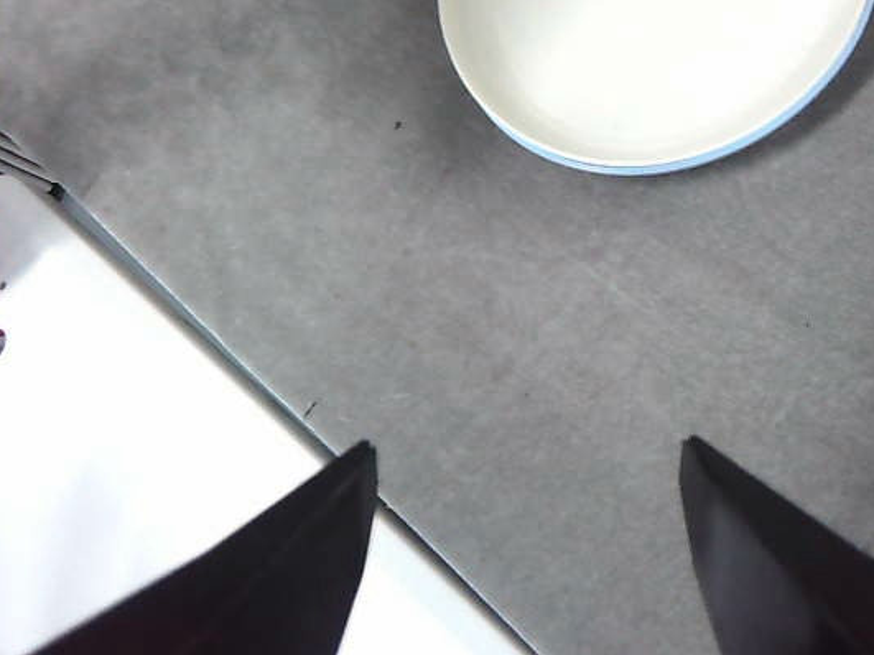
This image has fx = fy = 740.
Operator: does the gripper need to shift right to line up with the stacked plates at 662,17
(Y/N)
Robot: Y
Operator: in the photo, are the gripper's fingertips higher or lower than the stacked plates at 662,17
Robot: lower
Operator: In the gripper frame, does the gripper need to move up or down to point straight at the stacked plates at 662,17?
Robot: up
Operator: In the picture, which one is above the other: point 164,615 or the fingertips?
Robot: the fingertips
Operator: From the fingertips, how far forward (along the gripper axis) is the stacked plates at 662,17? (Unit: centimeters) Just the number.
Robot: 28.5
